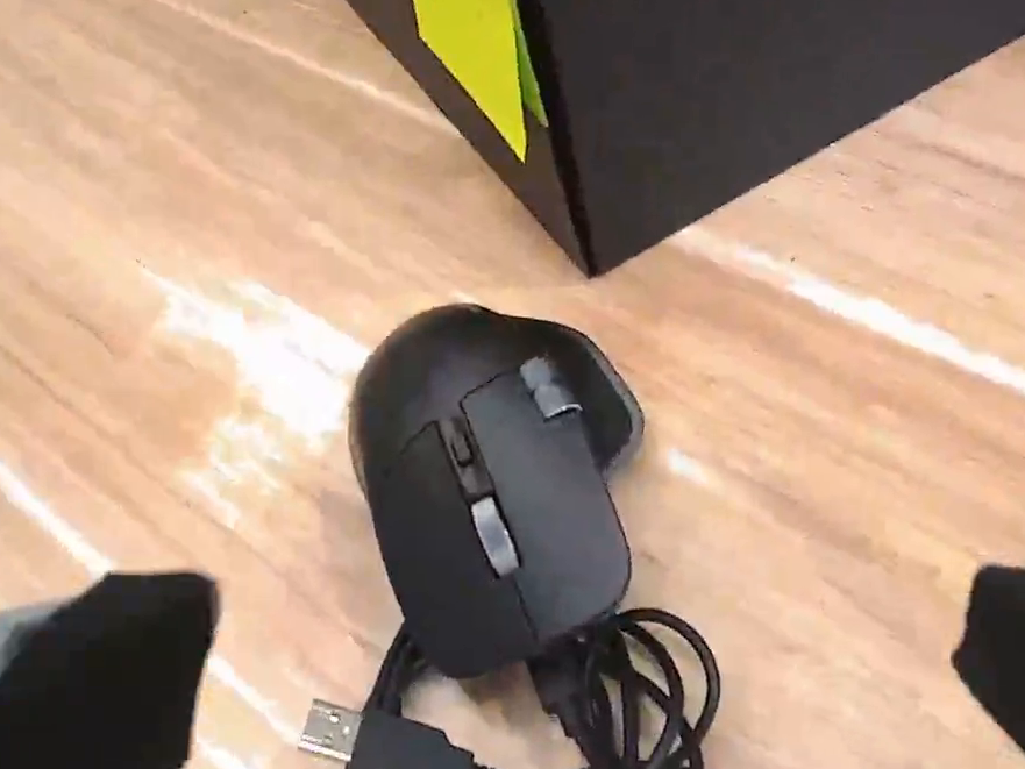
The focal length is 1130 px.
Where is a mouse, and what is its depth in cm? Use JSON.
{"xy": [486, 419], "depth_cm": 28.2}
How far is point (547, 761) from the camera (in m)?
0.272
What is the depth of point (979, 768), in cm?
25.6
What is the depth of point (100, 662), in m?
0.089
